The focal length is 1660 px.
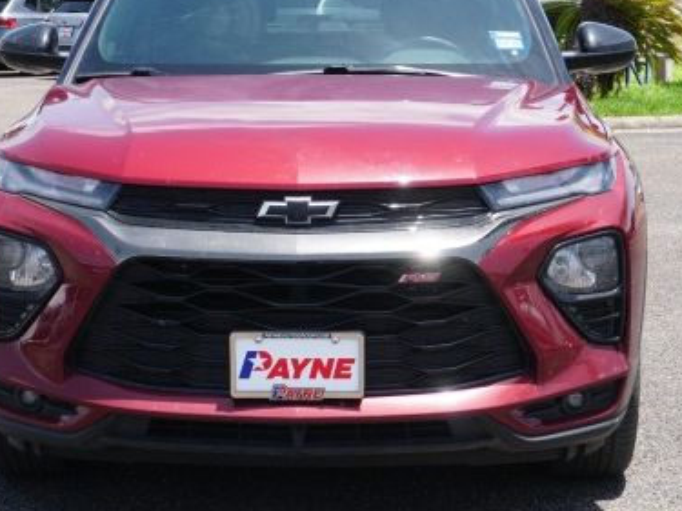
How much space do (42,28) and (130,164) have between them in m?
2.21

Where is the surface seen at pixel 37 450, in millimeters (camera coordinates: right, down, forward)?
(-804, 515, 4381)

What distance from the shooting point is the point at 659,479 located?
489cm

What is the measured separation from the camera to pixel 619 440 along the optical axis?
4.63 m

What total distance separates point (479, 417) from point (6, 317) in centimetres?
124

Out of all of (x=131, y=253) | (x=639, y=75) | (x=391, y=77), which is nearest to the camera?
(x=131, y=253)

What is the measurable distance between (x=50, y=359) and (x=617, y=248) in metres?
1.48

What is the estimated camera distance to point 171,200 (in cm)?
410

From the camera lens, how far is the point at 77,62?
5416 mm

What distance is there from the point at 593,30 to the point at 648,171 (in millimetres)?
7311

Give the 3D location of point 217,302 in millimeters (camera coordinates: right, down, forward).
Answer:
(-303, 116, 4064)

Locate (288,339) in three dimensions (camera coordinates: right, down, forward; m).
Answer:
(-0.13, 0.20, 4.04)

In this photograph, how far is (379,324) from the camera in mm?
4056

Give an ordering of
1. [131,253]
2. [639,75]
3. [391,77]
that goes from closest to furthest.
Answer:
[131,253], [391,77], [639,75]

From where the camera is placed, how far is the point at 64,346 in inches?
164

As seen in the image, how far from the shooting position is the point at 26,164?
4351 mm

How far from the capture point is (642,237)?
4.48m

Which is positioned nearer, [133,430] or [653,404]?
[133,430]

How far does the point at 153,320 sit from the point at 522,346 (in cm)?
92

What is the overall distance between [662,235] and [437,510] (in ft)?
18.5

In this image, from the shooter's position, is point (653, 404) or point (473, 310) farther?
point (653, 404)

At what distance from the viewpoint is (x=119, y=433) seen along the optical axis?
13.6ft
